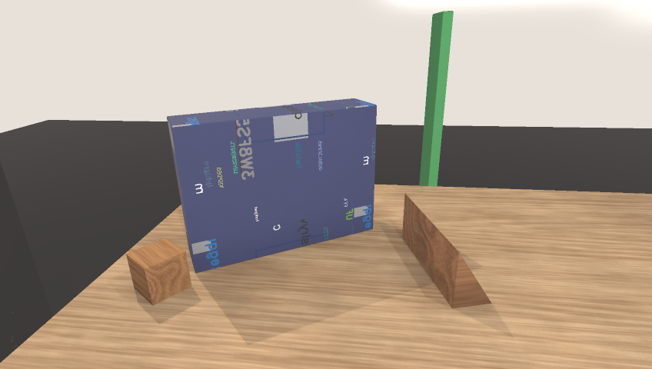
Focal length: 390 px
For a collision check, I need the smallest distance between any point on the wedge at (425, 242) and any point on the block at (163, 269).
approx. 20.4 cm
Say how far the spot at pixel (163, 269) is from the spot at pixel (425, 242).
approx. 22.0 cm
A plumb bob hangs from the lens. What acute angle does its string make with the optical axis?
approx. 68 degrees
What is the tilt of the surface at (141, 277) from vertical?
approx. 0 degrees
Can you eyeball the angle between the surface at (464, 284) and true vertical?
approx. 0 degrees
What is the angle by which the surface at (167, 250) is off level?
approx. 0 degrees
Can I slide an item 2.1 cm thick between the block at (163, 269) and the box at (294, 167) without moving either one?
no
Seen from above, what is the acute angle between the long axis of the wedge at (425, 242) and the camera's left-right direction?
approx. 80 degrees
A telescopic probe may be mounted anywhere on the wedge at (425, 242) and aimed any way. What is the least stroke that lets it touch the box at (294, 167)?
approx. 3.3 cm
